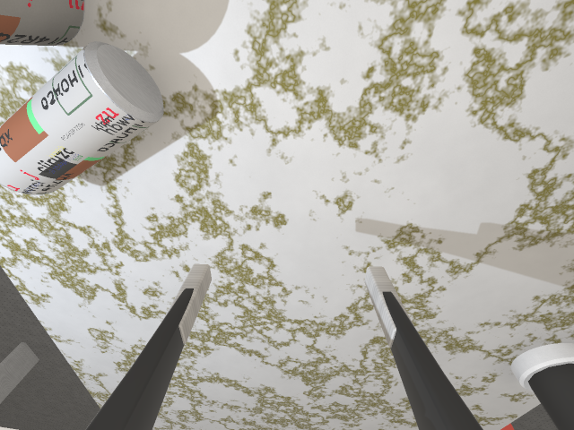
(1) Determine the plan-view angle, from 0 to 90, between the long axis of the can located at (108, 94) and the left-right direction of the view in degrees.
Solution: 29
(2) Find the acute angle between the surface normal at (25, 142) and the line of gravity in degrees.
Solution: 8
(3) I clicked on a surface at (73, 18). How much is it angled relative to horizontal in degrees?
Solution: 90
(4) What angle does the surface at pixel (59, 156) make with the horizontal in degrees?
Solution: 30
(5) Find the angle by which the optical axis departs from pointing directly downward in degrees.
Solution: 33
